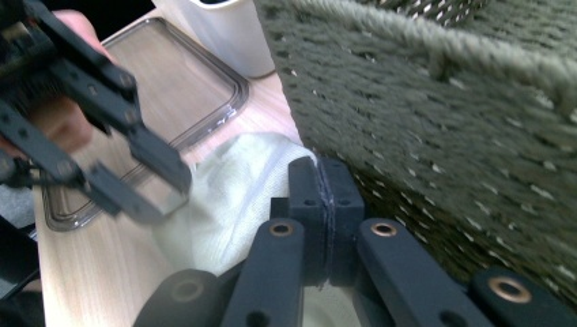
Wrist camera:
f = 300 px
State how much farther from the camera pixel (328, 81) is than the basket wall at (441, 123). In metres, please.
0.035 metres
Say how far the basket wall at (441, 123) is from the cloth at (232, 198). In metres, please.
0.086 metres
Which of pixel (402, 40) and the cloth at (232, 198) is at the front, depth-wise?
pixel (402, 40)
Measure the straight-line distance from pixel (129, 105) to pixel (328, 81). In metres, please.
0.103 metres
need distance pixel (402, 40) to pixel (510, 136)
In metres, please.
0.036 metres
How far is pixel (462, 203) to pixel (38, 288)? In metres, please.
0.400 metres
In terms of depth, which comes first from the camera: pixel (462, 203) or pixel (38, 288)?
pixel (462, 203)
Distance of pixel (510, 136) from the lens? In metres, please.
0.070 metres
